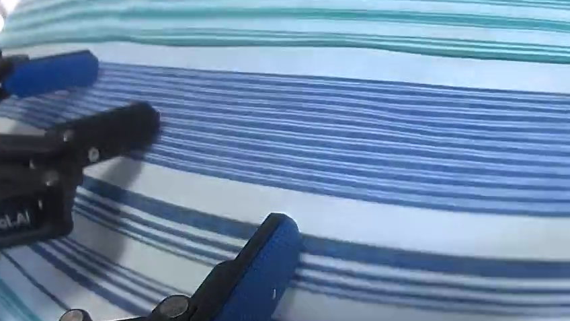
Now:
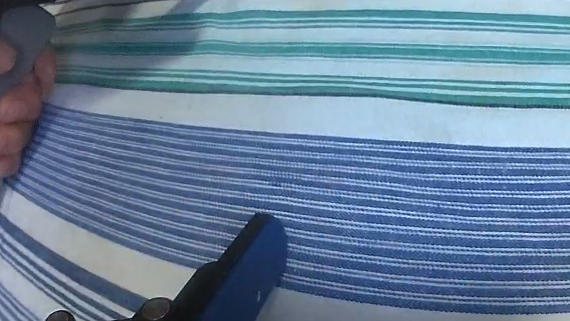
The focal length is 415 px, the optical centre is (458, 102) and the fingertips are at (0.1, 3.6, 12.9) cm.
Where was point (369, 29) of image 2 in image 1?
out of view
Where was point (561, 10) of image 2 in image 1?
out of view
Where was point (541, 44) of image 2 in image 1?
[509, 14]
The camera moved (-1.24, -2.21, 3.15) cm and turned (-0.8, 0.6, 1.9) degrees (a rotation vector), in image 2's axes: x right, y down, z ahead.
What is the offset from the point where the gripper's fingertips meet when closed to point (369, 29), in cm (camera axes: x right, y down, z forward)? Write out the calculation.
Same point in image 1: out of view, so can't triangulate
Depth by eye ~ 16.2 cm
Right of the camera = (x - centre x) * depth / focal length = (369 - 458) * 16.2 / 415 = -3.5 cm
Down from the camera = (y - centre y) * depth / focal length = (29 - 102) * 16.2 / 415 = -2.8 cm
Offset = (right, down, depth) - fingertips = (-3.5, -2.8, 16.2) - (0.1, 3.6, 12.9) = (-3.6, -6.4, 3.3) cm
Between the fingers? no
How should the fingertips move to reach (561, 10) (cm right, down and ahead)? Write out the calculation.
Same point in image 1: out of view, so can't triangulate
Depth by eye ~ 16.9 cm
Right of the camera ~ 4.3 cm
Down from the camera ~ -3.9 cm
Offset = (right, down, depth) - fingertips = (4.3, -3.9, 16.9) - (0.1, 3.6, 12.9) = (4.2, -7.5, 4.0) cm
Between the fingers? no
